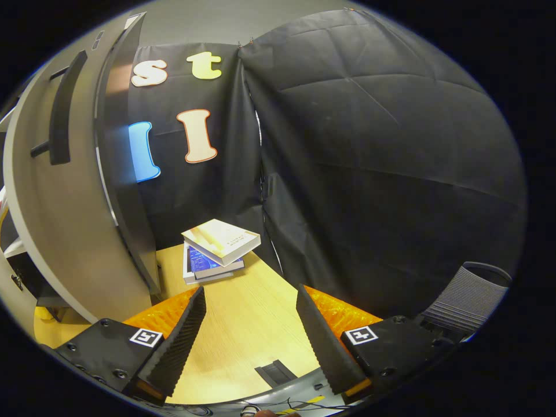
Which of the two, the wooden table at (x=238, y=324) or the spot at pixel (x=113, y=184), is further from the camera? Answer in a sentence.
Of the pair the wooden table at (x=238, y=324) and the spot at pixel (x=113, y=184), the one farther out is the wooden table at (x=238, y=324).

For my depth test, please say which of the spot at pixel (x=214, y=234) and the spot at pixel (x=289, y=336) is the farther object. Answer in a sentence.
Of the spot at pixel (x=214, y=234) and the spot at pixel (x=289, y=336), the camera is farther from the spot at pixel (x=214, y=234).

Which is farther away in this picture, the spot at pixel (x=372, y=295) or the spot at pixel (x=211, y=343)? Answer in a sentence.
Measured from the camera, the farther of the spot at pixel (x=372, y=295) and the spot at pixel (x=211, y=343) is the spot at pixel (x=372, y=295).

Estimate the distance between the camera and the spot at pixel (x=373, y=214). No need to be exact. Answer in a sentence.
The camera sees the spot at pixel (x=373, y=214) at a depth of 54 cm.

